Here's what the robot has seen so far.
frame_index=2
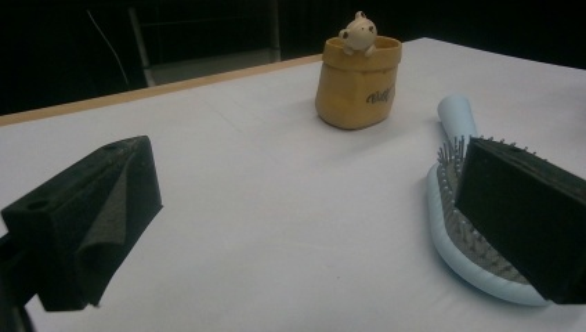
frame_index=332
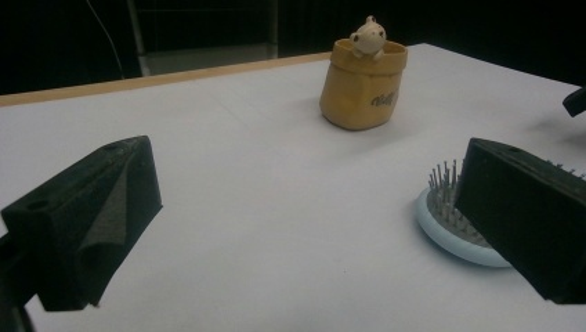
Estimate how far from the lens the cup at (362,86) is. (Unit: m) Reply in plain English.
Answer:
Depth: 0.288 meters.
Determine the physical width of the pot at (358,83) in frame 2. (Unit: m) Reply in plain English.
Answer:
About 0.074 meters.
